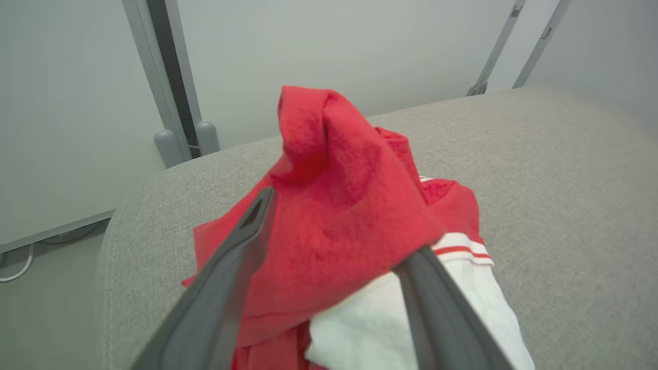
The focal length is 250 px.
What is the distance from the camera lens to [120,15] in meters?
0.36

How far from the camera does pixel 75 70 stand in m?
0.37

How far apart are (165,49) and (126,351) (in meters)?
0.45

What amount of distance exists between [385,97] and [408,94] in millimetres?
100

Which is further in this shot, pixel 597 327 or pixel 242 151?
pixel 242 151

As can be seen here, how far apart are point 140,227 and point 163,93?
34.1cm

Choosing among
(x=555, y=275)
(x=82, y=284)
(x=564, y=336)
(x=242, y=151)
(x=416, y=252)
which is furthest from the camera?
(x=82, y=284)

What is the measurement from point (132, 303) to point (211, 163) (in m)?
0.16

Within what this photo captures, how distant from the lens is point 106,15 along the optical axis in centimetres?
35.1

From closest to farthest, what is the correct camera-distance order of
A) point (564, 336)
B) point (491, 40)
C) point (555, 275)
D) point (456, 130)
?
point (564, 336), point (555, 275), point (456, 130), point (491, 40)

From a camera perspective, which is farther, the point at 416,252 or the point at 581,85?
the point at 581,85

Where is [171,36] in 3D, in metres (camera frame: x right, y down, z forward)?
(-0.261, -0.245, 0.412)

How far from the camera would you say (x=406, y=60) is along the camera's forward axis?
72.8cm

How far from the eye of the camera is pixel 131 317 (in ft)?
0.56

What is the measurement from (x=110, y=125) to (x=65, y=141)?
0.07 meters

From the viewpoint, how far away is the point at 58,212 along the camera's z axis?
1.554 ft

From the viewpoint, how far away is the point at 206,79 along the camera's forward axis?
1.592ft

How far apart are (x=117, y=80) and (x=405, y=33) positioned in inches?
25.92

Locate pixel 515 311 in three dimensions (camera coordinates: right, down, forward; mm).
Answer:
(130, 89, 167)

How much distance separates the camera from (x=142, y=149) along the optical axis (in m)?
0.50

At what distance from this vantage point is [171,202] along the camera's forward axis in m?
0.24

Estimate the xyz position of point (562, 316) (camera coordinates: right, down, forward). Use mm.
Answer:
(164, 94, 165)

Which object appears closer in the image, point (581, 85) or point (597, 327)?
point (597, 327)
